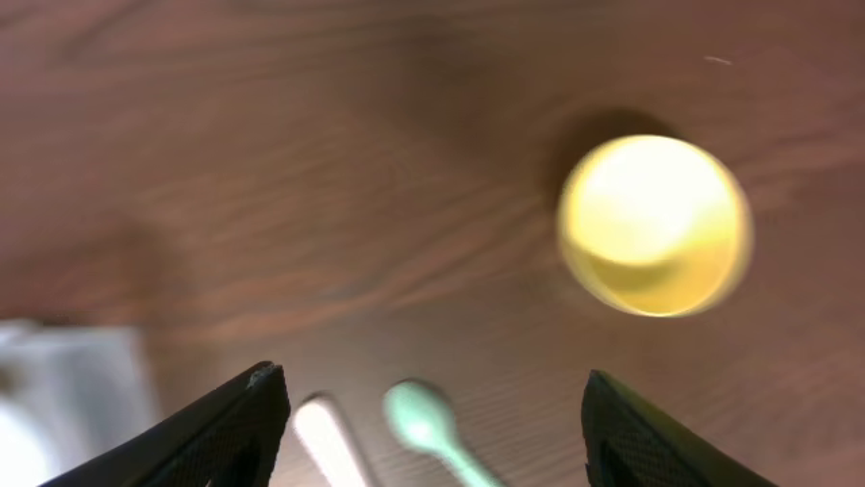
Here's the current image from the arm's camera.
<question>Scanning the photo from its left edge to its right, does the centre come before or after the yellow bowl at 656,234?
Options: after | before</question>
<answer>before</answer>
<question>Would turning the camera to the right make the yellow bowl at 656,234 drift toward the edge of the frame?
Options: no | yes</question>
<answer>no</answer>
